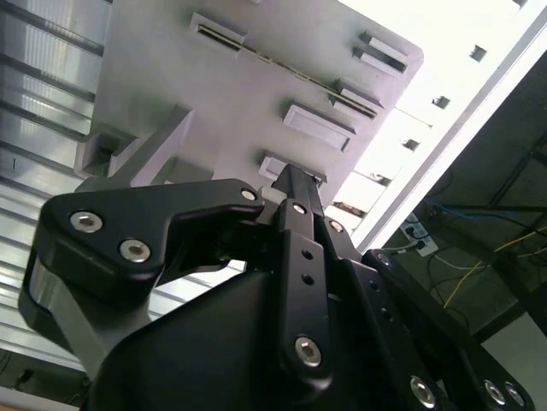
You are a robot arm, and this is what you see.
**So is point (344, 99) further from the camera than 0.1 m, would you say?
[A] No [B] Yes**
[B] Yes

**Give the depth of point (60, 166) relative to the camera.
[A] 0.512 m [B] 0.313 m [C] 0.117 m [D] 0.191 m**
[B] 0.313 m

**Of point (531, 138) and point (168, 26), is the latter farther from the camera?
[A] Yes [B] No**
[B] No

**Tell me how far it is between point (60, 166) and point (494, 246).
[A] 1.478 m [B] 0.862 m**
[A] 1.478 m

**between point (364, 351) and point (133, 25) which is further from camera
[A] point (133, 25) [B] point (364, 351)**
[A] point (133, 25)

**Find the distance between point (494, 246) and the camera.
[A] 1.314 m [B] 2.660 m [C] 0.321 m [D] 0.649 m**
[A] 1.314 m

